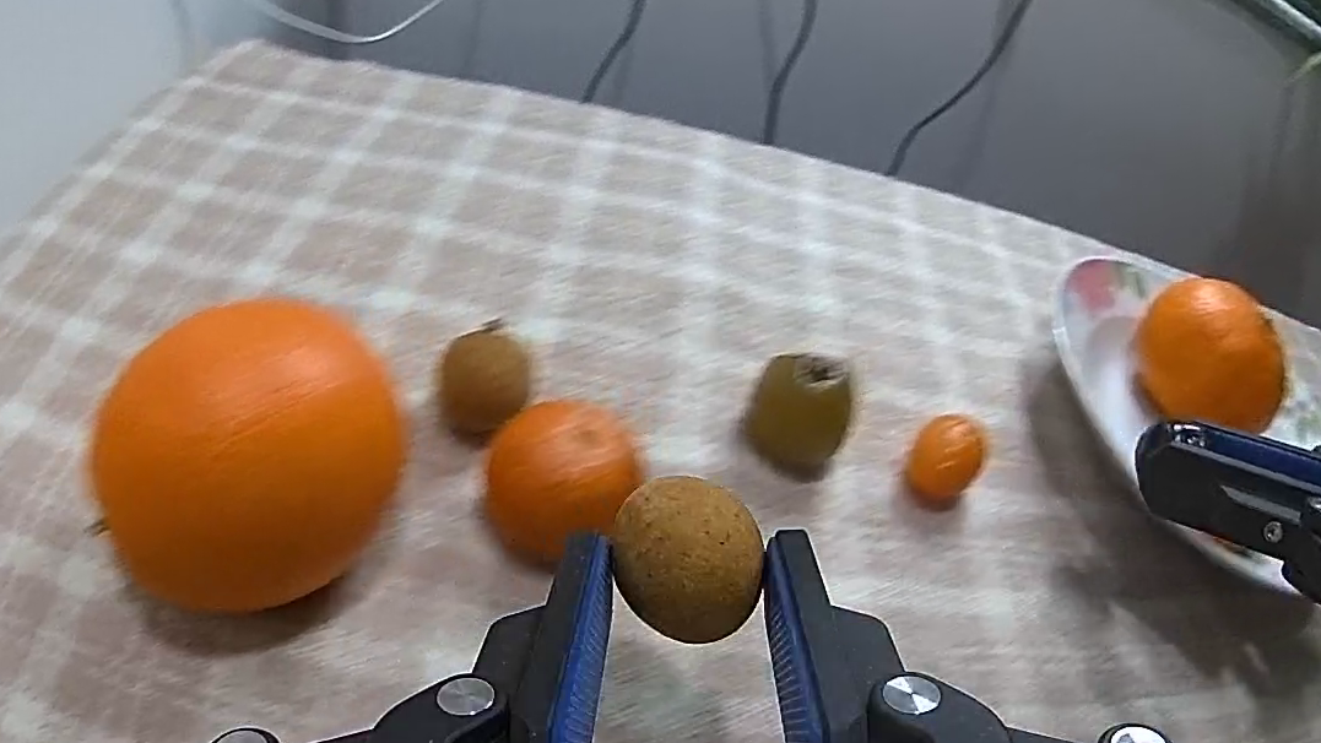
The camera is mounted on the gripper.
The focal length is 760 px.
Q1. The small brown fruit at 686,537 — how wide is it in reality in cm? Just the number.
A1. 2.3

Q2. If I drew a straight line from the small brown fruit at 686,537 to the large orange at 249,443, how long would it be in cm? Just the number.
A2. 8.3

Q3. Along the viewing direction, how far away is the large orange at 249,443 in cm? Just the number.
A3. 12.3

